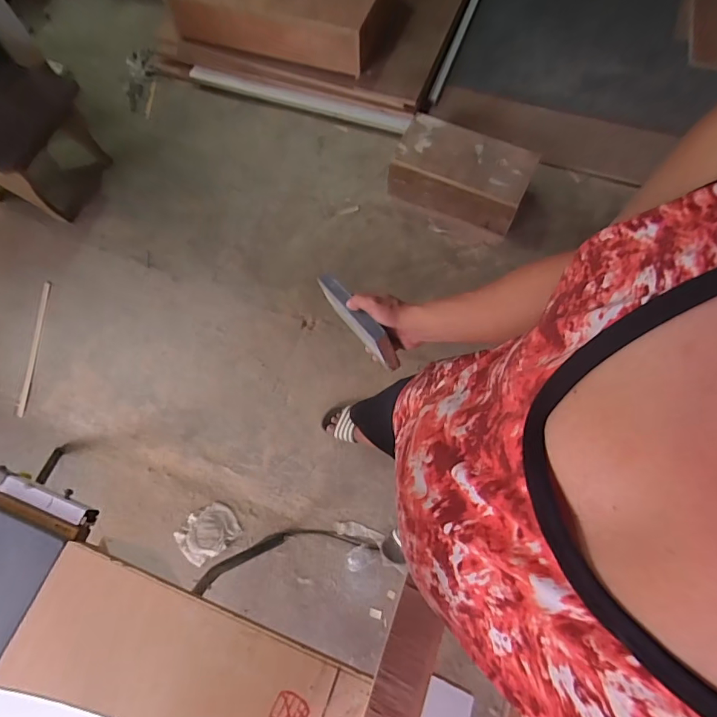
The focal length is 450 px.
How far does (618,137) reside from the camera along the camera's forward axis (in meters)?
1.568

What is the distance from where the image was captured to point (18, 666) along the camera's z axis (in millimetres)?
539

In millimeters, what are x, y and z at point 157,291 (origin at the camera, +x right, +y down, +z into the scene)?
(-723, -240, 1602)

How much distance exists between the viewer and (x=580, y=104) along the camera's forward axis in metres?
1.623

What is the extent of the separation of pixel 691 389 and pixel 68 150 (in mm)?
2111

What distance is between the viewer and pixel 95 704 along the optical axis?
1.685ft

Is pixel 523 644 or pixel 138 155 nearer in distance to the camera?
pixel 523 644

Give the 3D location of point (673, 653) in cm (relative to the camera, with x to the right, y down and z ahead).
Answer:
(13.0, 12.2, 18.3)

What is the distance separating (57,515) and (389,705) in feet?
1.676

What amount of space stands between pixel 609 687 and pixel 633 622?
3.5cm

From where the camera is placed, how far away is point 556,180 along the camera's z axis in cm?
157.2

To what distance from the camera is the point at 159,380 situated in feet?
5.058

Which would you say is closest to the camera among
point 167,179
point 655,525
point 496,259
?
point 655,525

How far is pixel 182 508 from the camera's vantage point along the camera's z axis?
4.712ft

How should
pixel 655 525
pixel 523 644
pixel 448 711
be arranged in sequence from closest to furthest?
pixel 655 525, pixel 523 644, pixel 448 711

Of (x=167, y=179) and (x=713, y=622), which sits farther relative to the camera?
(x=167, y=179)

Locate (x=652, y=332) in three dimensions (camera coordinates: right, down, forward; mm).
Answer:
(143, -12, 216)

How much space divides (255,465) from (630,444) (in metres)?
1.361

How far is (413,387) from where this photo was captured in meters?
0.690

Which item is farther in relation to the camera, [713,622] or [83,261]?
[83,261]

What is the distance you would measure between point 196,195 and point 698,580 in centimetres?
194.6

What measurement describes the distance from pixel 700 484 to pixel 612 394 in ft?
0.189

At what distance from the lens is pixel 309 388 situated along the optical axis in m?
1.466
